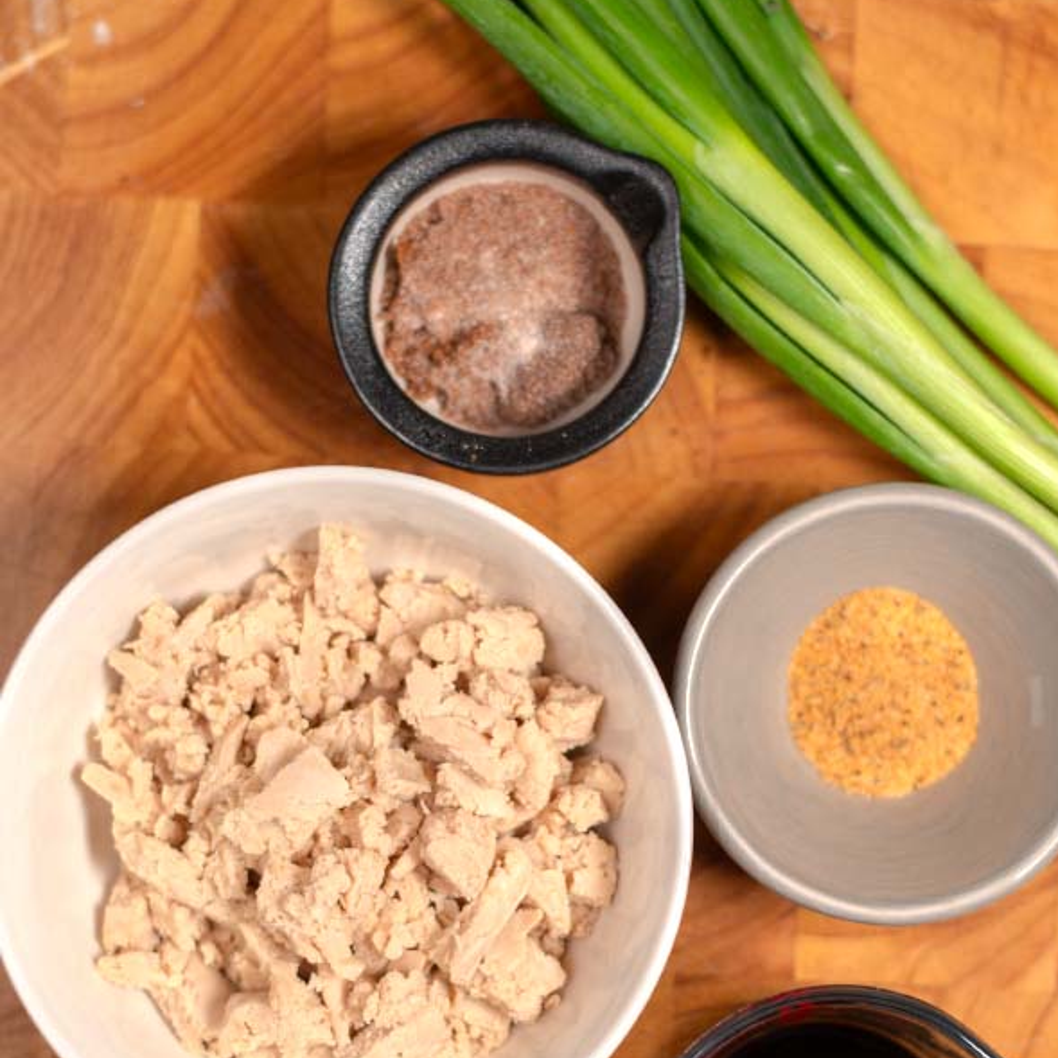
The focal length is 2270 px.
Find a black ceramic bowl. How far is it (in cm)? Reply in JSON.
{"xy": [643, 245], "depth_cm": 51.0}
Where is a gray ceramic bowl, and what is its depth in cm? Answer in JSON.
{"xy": [1013, 719], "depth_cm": 54.6}
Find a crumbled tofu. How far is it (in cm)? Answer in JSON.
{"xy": [351, 821], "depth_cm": 47.8}
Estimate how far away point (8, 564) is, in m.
0.549
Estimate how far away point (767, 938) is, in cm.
54.7
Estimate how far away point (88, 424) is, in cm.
54.8
